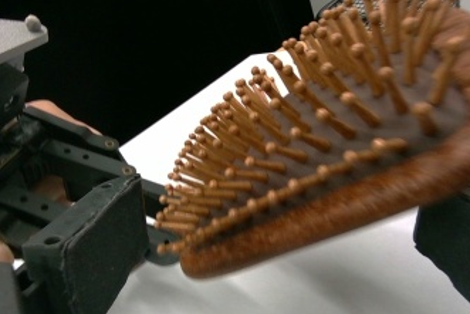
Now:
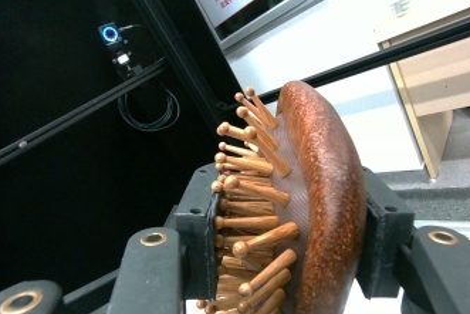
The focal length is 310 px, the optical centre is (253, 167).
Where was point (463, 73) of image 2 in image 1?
out of view
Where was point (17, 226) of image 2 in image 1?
[62, 50]
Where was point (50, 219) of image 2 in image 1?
[91, 51]
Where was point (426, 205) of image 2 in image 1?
hidden
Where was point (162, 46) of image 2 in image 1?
out of view
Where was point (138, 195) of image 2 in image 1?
[174, 49]
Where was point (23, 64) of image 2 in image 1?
out of view
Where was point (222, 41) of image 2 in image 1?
out of view
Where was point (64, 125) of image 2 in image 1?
out of view
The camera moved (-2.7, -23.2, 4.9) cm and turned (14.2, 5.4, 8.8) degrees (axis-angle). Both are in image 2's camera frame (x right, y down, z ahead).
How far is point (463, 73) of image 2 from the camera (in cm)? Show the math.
Match in image 1: out of view, so can't triangulate
Depth by eye ≈ 111.3 cm
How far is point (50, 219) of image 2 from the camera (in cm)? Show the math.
Match in image 1: (91, 51)
Lens distortion: small
Without the rotation = (91, 51) rotated by (-14.2, -5.4, -8.8) degrees = (51, 156)
Disparity in y = 156 - 219 = -63 px
Pixels from centre = 156 - 167 = -11 px
Depth = (focal length × move down - pixels from centre × move ahead) / disparity = (310 × (-23.2) - (-11) × 4.9) / (-63) = (-7192 - (-53.9)) / (-63) = -7138.1 / (-63) = 113.3 cm
